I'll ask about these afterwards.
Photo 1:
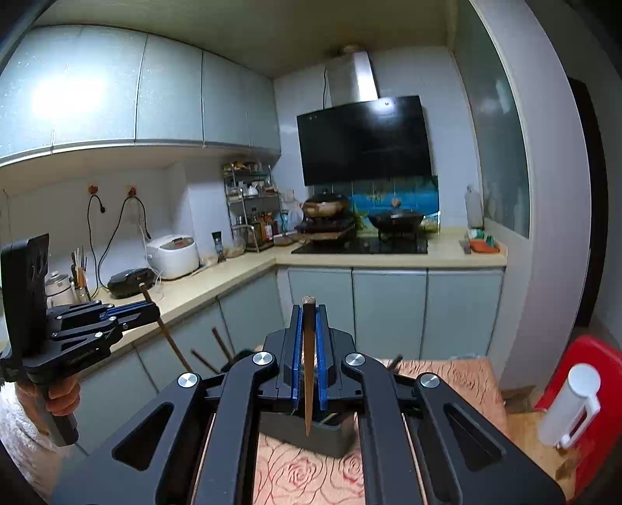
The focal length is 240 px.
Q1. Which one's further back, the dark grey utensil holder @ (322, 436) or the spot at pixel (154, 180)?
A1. The spot at pixel (154, 180) is the farther one.

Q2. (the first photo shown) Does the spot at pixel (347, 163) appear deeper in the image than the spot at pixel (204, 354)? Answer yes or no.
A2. yes

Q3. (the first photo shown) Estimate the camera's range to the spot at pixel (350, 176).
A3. Roughly 145.7 centimeters from the viewpoint.

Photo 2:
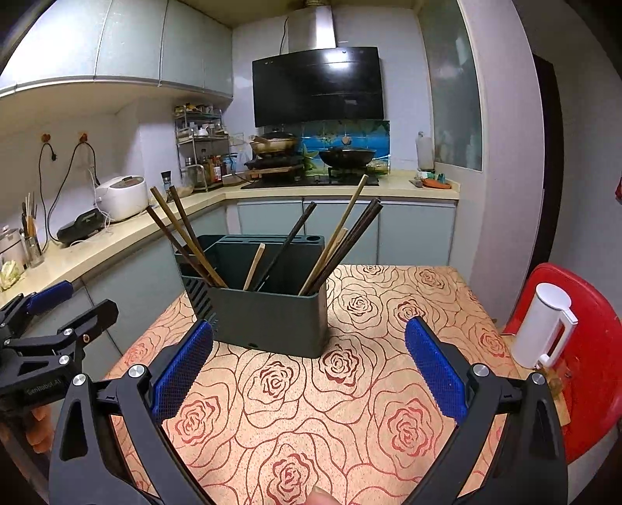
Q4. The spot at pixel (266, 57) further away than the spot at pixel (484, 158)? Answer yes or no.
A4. yes

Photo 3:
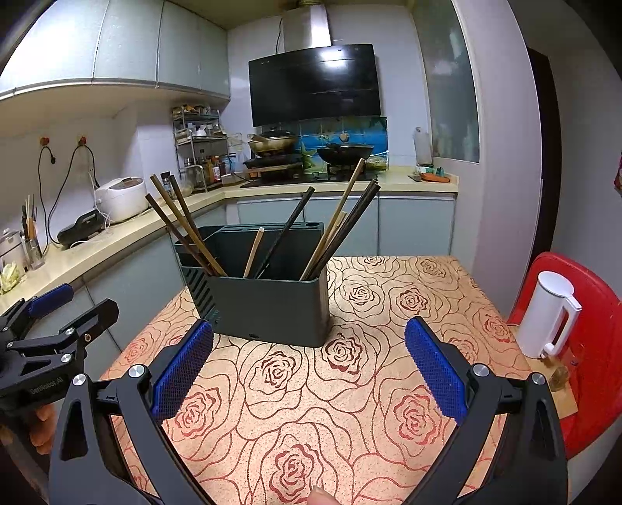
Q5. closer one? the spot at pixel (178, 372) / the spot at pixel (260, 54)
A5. It looks like the spot at pixel (178, 372) is nearer.

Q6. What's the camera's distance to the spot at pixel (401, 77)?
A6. Somewhere near 118.1 centimeters.

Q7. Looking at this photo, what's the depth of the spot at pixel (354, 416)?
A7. 21.9 centimeters.

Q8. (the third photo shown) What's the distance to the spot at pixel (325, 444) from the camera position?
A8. The depth is 18.9 centimeters.

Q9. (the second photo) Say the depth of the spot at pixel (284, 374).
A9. Its depth is about 30.3 centimeters.

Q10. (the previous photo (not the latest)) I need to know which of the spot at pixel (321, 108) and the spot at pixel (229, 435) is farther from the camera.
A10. Looks like the spot at pixel (321, 108).

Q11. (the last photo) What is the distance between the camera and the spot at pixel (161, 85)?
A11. Close to 84.0 centimeters.

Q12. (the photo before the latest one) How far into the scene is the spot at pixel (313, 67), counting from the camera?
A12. 118.0 centimeters or so.

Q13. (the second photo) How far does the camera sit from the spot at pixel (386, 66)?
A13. The camera is 116.5 centimeters from the spot at pixel (386, 66).

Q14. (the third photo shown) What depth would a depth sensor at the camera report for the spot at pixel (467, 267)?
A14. I'd estimate 85.5 centimeters.

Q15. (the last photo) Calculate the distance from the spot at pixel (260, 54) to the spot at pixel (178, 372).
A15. Looks like 196.7 centimeters.

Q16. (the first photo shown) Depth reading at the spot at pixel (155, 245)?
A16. Close to 104.8 centimeters.

